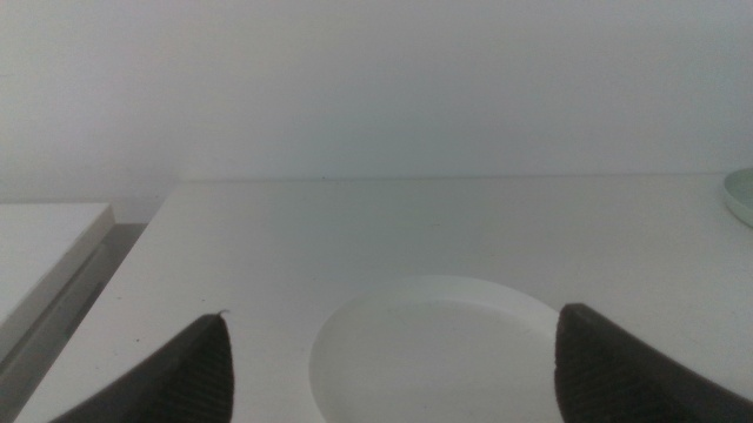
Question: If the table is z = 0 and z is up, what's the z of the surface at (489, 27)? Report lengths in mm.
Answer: 175 millimeters.

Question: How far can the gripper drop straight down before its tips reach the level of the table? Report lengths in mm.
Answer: 180 millimeters.

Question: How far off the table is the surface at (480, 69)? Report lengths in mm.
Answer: 132 millimeters.

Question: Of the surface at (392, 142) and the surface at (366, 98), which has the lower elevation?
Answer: The surface at (392, 142).

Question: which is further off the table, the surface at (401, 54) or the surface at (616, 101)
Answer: The surface at (401, 54).

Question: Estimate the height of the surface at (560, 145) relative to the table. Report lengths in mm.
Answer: 39 millimeters.

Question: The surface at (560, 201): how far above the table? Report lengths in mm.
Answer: 0 millimeters.

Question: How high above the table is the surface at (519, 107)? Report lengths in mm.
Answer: 87 millimeters.

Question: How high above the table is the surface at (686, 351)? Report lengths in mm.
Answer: 0 millimeters.

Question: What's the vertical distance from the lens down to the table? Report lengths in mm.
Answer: 263 millimeters.

